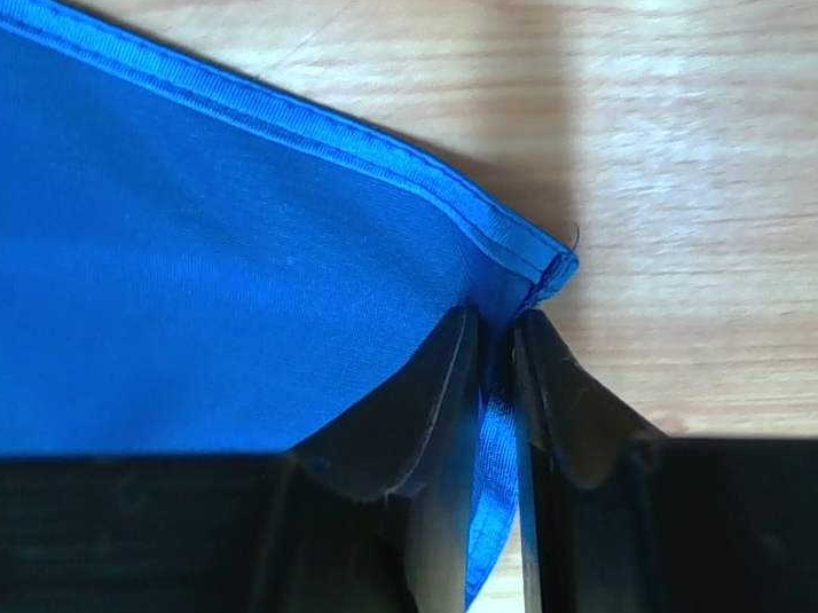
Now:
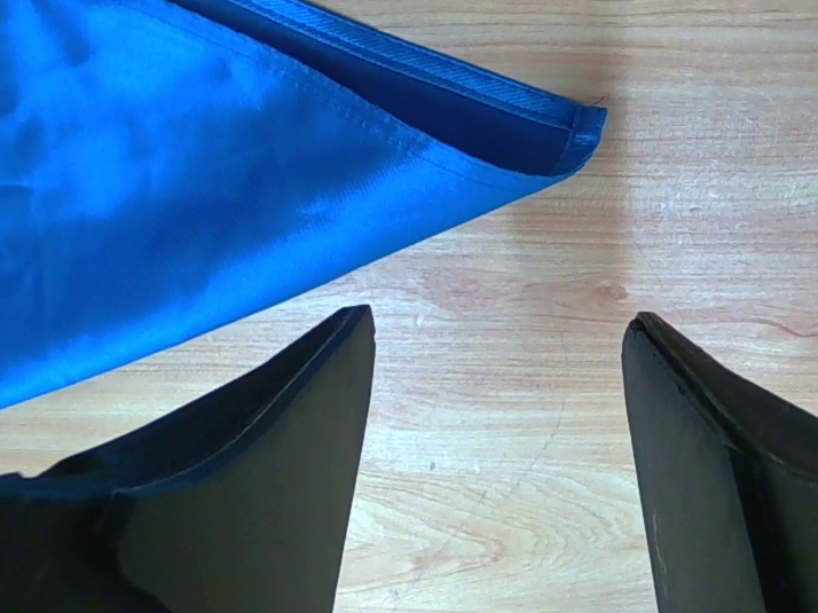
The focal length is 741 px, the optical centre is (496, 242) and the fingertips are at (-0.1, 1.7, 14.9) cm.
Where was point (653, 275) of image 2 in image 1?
[725, 402]
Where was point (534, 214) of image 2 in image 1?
[569, 330]
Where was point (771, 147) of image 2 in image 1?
out of view
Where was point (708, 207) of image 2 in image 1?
[807, 310]
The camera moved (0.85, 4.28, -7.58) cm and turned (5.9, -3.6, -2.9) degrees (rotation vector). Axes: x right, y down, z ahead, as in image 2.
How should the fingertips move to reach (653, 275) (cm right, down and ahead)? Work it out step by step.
In image 1: (725, 402)
Lens distortion: small
Without the rotation = (725, 402) rotated by (-5.9, 3.6, 2.9) degrees = (774, 502)
Shift in y = 502 − 275 = 227 px
Pixels from centre = 502 − 242 = 260 px
Depth = (focal length × move down − pixels from centre × move ahead) / shift = (741 × 4.28 − 260 × (-7.58)) / 227 = (3171.48 − (-1970.8)) / 227 = 5142.28 / 227 = 22.7 cm
Right of the camera = (x − centre x) × depth / focal length = (653 − 496) × 22.7 / 741 = 4.8 cm
Down from the camera = (y − centre y) × depth / focal length = (275 − 242) × 22.7 / 741 = 1.0 cm
From the fingertips = (right, down, depth) − fingertips = (4.8, 1.0, 22.7) − (-0.1, 1.7, 14.9) = (4.9, -0.7, 7.8) cm
Is that point where the fingertips would close? no
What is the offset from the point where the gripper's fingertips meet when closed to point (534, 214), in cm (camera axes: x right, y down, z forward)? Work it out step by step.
In image 1: (569, 330)
Lens distortion: small
Without the rotation = (569, 330) rotated by (-5.9, 3.6, 2.9) degrees = (612, 415)
Shift in y = 415 − 214 = 201 px
Pixels from centre = 415 − 242 = 173 px
Depth = (focal length × move down − pixels from centre × move ahead) / shift = (741 × 4.28 − 173 × (-7.58)) / 201 = (3171.48 − (-1311.34)) / 201 = 4482.82 / 201 = 22.3 cm
Right of the camera = (x − centre x) × depth / focal length = (534 − 496) × 22.3 / 741 = 1.1 cm
Down from the camera = (y − centre y) × depth / focal length = (214 − 242) × 22.3 / 741 = -0.8 cm
From the fingertips = (right, down, depth) − fingertips = (1.1, -0.8, 22.3) − (-0.1, 1.7, 14.9) = (1.2, -2.5, 7.4) cm
Is that point where the fingertips would close? no
